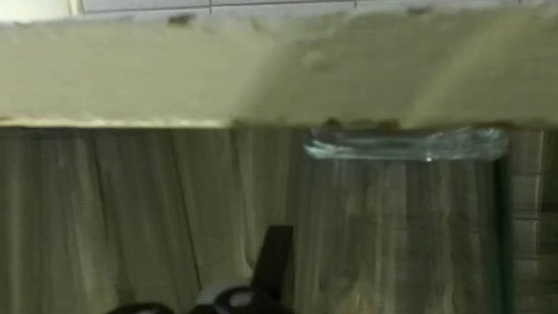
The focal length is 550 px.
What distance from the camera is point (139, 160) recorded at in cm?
27.3

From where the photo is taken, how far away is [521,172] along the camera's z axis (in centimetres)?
33.0

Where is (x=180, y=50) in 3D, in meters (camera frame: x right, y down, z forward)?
(-0.018, -0.020, 0.106)

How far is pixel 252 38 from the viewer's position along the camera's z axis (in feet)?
0.331

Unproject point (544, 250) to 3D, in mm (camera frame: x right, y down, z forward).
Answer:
(170, 60, 332)

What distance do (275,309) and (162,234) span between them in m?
0.187

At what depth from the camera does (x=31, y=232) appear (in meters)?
0.268

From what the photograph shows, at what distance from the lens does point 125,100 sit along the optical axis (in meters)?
0.111

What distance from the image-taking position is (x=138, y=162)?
27.3 centimetres

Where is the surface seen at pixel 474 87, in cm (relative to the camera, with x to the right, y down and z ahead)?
(3.3, -1.2, 9.0)

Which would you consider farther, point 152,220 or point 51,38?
point 152,220

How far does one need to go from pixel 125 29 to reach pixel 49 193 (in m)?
0.178

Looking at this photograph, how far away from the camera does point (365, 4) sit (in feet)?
1.246

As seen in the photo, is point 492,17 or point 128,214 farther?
point 128,214

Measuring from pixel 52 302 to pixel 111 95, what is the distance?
194mm

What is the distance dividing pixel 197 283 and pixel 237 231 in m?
0.036

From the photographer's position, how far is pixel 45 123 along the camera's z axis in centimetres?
11.9

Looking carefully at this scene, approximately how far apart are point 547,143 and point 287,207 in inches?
6.53

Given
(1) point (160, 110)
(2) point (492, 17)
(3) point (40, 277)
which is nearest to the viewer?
(2) point (492, 17)

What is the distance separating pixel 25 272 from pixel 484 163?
0.711 feet

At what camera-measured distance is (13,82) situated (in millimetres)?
119

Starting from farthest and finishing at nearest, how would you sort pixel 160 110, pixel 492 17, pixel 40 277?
pixel 40 277 > pixel 160 110 > pixel 492 17
